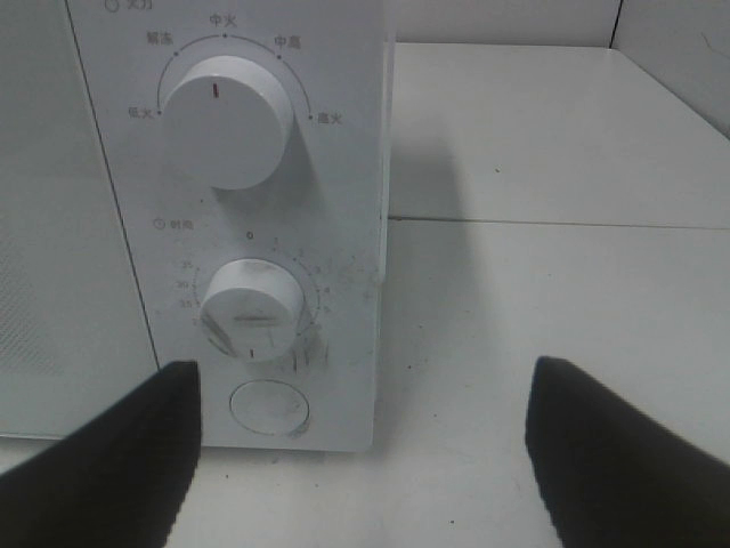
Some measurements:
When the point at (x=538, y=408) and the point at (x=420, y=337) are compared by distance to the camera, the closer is the point at (x=538, y=408).
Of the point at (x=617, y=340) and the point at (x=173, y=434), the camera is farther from the point at (x=617, y=340).
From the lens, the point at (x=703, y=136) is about 675 millimetres away.
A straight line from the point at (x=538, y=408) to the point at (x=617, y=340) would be 285 millimetres long.
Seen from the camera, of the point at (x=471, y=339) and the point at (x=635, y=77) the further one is the point at (x=635, y=77).
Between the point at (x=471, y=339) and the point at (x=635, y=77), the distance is 701 millimetres.
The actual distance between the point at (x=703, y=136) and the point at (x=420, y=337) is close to 511 millimetres.
